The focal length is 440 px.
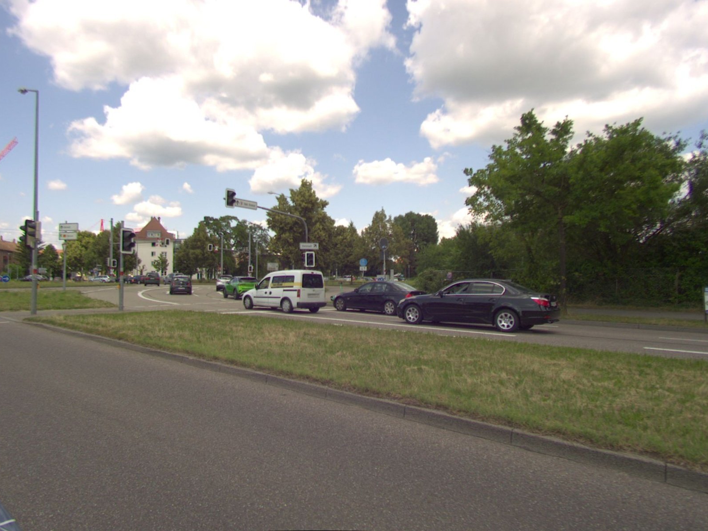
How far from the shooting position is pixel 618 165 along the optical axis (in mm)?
17085

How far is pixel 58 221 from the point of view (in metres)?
30.2

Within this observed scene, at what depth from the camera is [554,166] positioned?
17.9 metres

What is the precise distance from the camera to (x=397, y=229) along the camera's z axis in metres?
51.7

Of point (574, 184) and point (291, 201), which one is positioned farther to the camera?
point (291, 201)

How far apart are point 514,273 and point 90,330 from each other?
21.6 m

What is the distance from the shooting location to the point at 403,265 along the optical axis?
5227 cm

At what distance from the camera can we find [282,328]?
34.1 feet

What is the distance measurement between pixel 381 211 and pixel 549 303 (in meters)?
41.6

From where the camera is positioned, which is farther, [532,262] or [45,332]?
[532,262]

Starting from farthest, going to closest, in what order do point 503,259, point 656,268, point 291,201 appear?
point 291,201, point 503,259, point 656,268

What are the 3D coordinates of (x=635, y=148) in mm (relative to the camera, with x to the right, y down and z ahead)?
(9639, -3894, 15975)

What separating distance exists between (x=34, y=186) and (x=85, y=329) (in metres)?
13.5

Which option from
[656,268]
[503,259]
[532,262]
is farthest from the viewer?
[503,259]

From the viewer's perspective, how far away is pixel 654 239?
21.9 meters

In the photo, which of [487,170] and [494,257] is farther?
[494,257]

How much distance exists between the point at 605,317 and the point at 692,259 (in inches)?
249

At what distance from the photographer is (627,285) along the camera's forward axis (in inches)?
840

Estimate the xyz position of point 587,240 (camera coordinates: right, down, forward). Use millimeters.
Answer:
(11821, -1269, 23484)

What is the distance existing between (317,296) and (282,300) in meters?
1.56

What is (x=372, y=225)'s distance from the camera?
51.2 metres

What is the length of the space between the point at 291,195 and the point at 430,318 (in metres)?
28.3

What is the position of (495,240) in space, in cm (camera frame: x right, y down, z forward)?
(718, -126, 2321)
